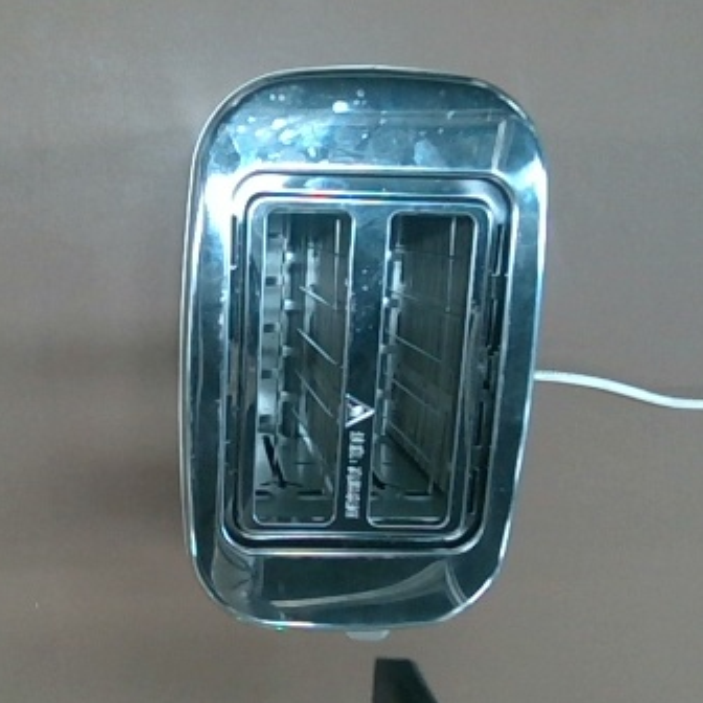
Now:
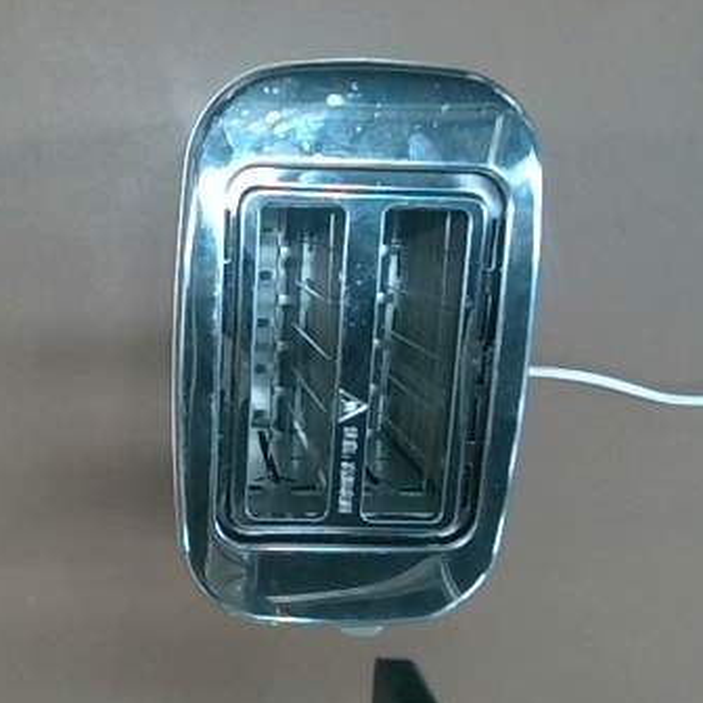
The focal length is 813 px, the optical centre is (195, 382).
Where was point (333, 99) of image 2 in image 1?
[339, 106]
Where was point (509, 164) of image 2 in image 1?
[513, 169]
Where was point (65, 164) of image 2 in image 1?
[70, 170]
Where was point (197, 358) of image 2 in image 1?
[203, 364]
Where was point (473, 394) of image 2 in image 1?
[479, 399]
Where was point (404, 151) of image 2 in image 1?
[410, 157]
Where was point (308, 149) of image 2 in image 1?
[314, 156]
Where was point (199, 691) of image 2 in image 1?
[205, 696]
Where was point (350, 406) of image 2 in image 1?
[356, 411]
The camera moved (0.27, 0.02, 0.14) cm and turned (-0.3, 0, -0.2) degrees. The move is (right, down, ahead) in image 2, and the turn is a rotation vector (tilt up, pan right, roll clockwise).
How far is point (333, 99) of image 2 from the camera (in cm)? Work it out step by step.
In image 1: (339, 106)
Lens distortion: small
With the camera's turn undone = (339, 106) rotated by (0.3, 0, 0.2) degrees = (340, 102)
Disparity in x = 340 - 333 = 7 px, too small to triangulate
Depth ≈ 32.6 cm
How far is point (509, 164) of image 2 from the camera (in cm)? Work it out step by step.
In image 1: (513, 169)
Lens distortion: small
With the camera's turn undone = (513, 169) rotated by (0.3, 0, 0.2) degrees = (514, 166)
Disparity in x = 514 - 509 = 5 px, too small to triangulate
Depth ≈ 33.1 cm
